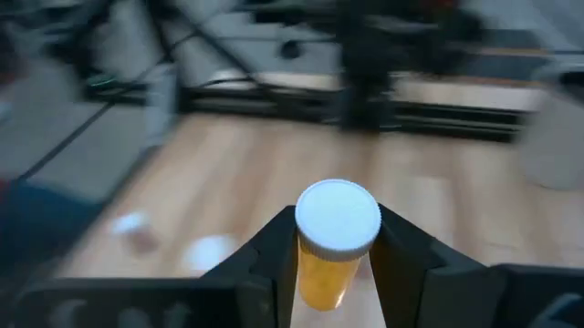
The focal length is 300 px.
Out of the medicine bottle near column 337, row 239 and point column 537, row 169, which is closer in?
medicine bottle near column 337, row 239
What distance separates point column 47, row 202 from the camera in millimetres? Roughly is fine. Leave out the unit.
743
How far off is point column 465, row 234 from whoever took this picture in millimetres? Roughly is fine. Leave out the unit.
399
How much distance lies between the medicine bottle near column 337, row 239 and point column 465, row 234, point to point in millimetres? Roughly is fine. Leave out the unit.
389
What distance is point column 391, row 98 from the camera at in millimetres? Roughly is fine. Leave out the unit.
515
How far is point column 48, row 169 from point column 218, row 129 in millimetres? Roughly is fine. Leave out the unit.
1535
